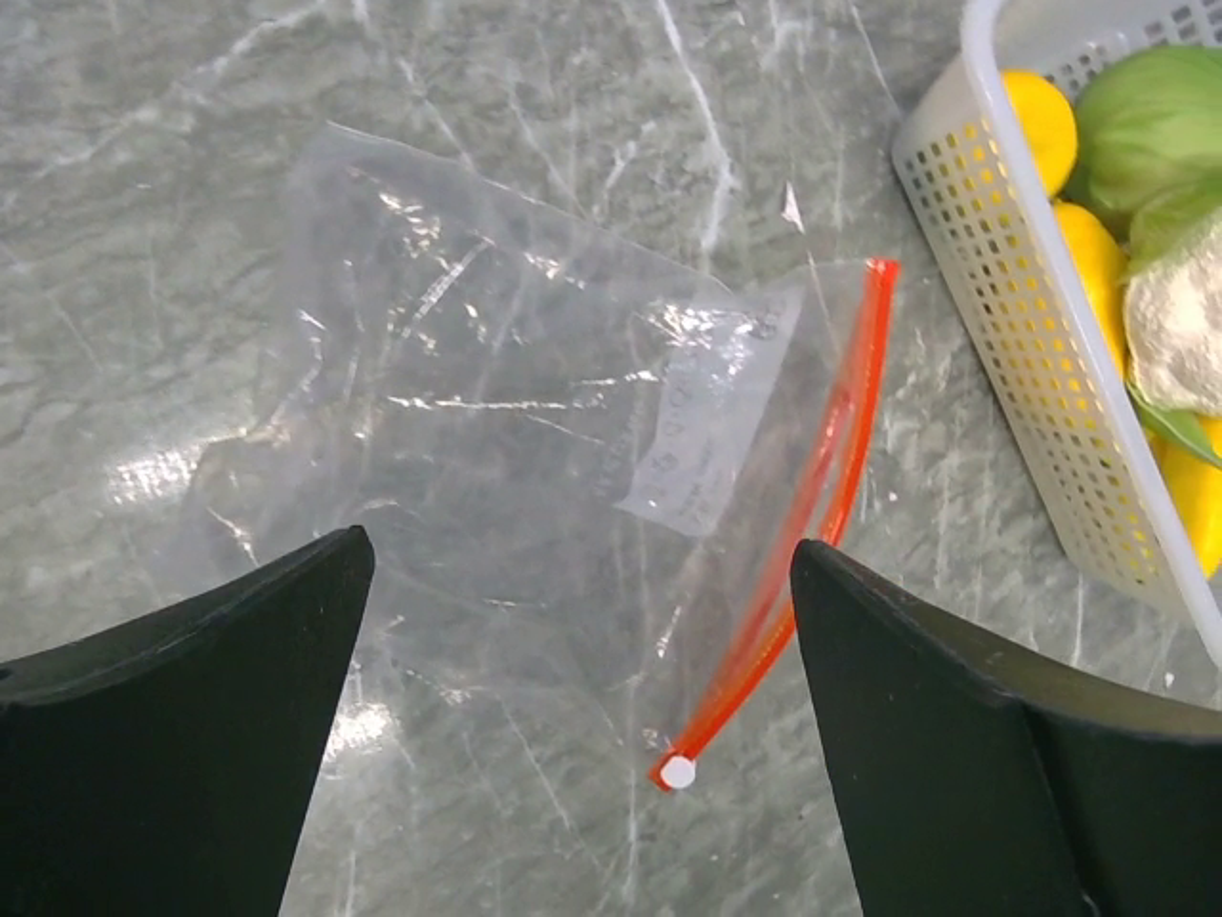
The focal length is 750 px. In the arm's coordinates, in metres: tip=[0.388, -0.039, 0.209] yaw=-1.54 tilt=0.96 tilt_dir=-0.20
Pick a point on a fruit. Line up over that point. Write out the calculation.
Fruit: at (1045, 113)
Spot straight below the gripper: (465, 519)
Error right in the picture ~ 0.265 m
Error up in the picture ~ 0.197 m
Picture right, in the arm's axes = (cos(yaw), sin(yaw)) = (cos(-1.54), sin(-1.54)) = (0.031, -1.000)
Picture up, in the arm's axes = (-sin(yaw), cos(yaw)) = (1.000, 0.031)
Move = error right * picture right + error up * picture up = 0.265 * (0.031, -1.000) + 0.197 * (1.000, 0.031) = (0.205, -0.259) m
Goal = tip + move = (0.388, -0.039) + (0.205, -0.259) = (0.593, -0.298) m
Distance to move = sqrt(0.205**2 + (-0.259)**2) = 0.330 m
Lined up already (within 0.02 m)? 0.330 >= 0.02, so no
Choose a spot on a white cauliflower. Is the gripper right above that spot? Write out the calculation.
White cauliflower: at (1173, 300)
Spot straight below the gripper: (465, 519)
Error right in the picture ~ 0.297 m
Error up in the picture ~ 0.100 m
Picture right, in the arm's axes = (cos(yaw), sin(yaw)) = (cos(-1.54), sin(-1.54)) = (0.031, -1.000)
Picture up, in the arm's axes = (-sin(yaw), cos(yaw)) = (1.000, 0.031)
Move = error right * picture right + error up * picture up = 0.297 * (0.031, -1.000) + 0.100 * (1.000, 0.031) = (0.109, -0.294) m
Goal = tip + move = (0.388, -0.039) + (0.109, -0.294) = (0.497, -0.333) m
Distance to move = sqrt(0.109**2 + (-0.294)**2) = 0.314 m
Lined up (within 0.02 m)? 0.314 >= 0.02, so no
